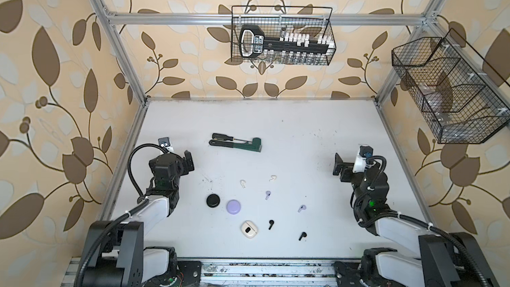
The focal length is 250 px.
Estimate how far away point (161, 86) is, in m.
1.21
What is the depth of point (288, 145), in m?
1.05
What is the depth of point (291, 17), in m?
0.91
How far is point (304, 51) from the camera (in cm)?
86.7
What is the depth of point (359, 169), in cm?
78.2
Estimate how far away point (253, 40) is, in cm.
84.5
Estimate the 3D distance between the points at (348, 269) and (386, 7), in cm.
89.8
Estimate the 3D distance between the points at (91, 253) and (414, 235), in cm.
60.1
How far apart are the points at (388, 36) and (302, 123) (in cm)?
48.7
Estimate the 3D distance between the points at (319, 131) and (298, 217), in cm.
39.8
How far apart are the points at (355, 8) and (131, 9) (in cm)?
83.0
